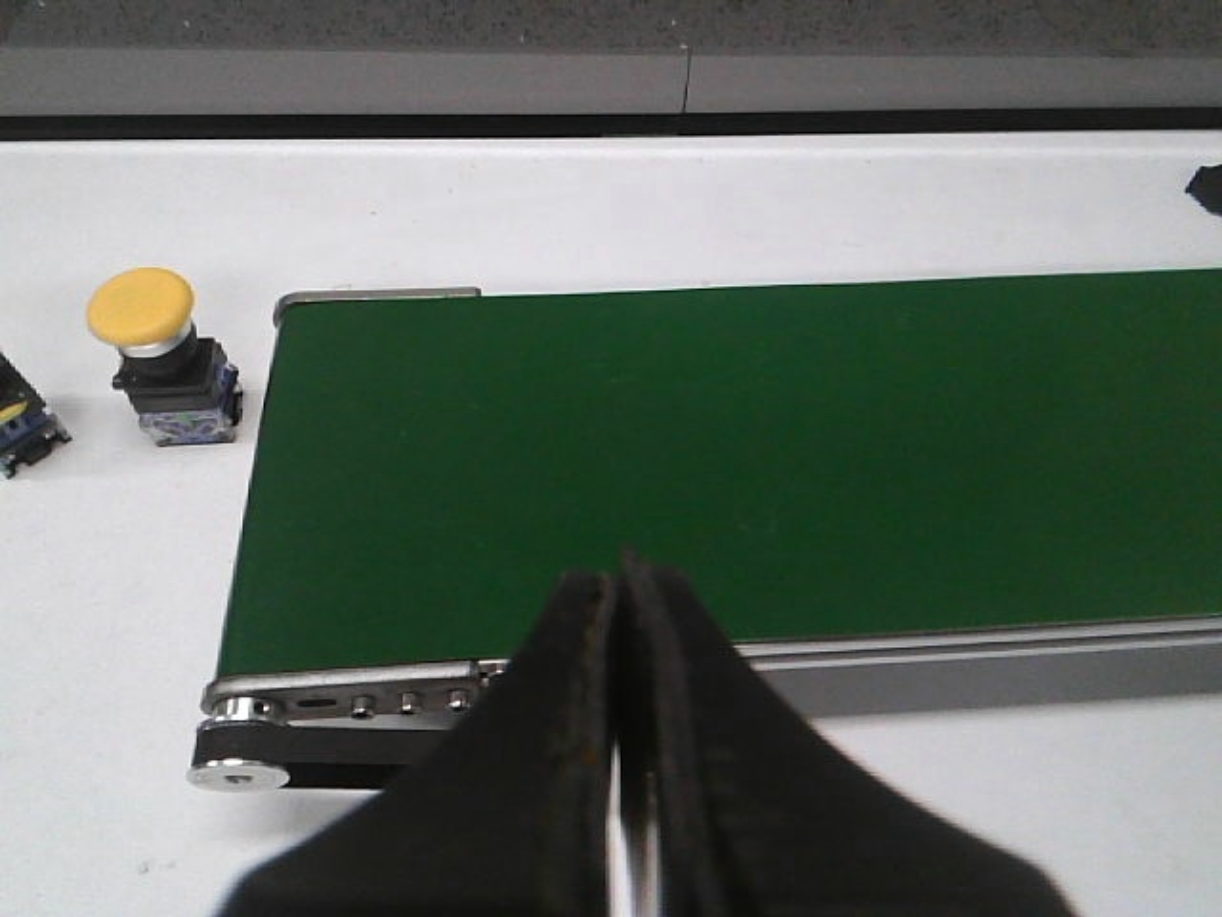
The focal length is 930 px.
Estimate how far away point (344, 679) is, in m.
0.279
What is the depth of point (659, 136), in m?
0.542
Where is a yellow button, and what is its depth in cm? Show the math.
Position in the image: (142, 306)
Opposite edges: (88, 307), (191, 307)
Size in the image = 191 - 88 = 103 px
Actual size ≈ 3.7 cm
Distance = focal length × actual size / size in the image = 930 × 3.7 / 103 = 33.4 cm
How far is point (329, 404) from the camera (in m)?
0.339
